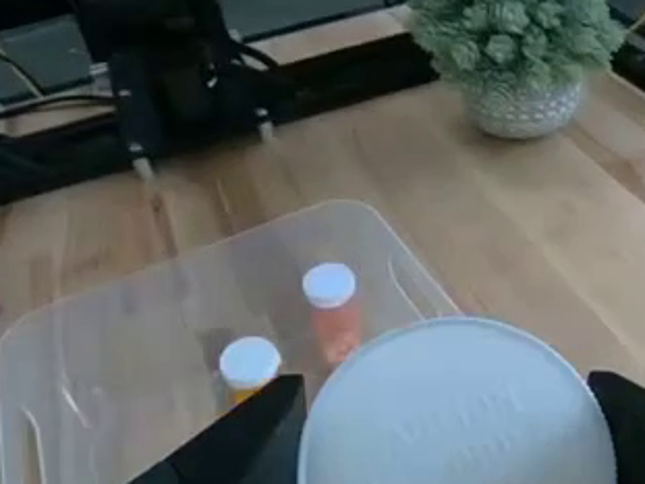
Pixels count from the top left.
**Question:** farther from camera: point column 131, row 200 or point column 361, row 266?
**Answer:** point column 131, row 200

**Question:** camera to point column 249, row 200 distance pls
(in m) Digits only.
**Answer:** 0.51

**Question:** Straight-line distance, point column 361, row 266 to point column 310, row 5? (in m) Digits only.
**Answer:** 2.82

